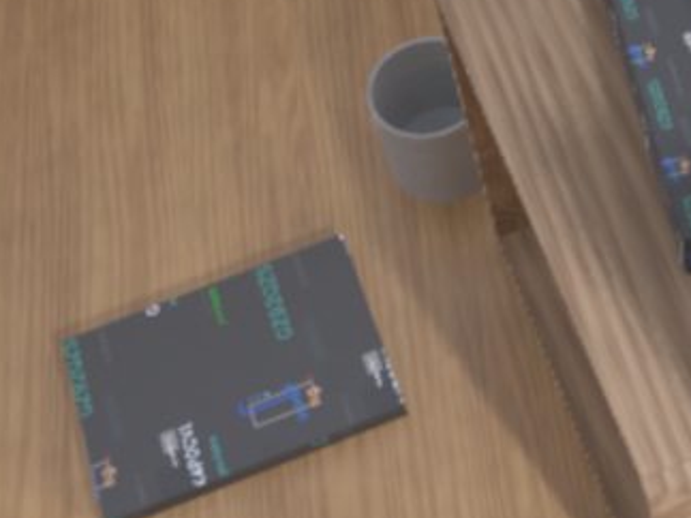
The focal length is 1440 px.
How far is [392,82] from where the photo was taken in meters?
1.079

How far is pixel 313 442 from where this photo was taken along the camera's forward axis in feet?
3.292

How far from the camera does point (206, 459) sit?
3.327ft

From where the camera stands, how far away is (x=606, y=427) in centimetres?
96.8

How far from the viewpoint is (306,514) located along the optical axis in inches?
39.22

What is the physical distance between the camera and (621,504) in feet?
3.084

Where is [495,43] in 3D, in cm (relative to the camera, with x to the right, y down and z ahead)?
(8.3, -11.9, 79.3)

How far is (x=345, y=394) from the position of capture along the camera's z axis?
101.4 cm

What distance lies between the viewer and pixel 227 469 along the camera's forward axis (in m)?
1.006

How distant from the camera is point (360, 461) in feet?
3.301
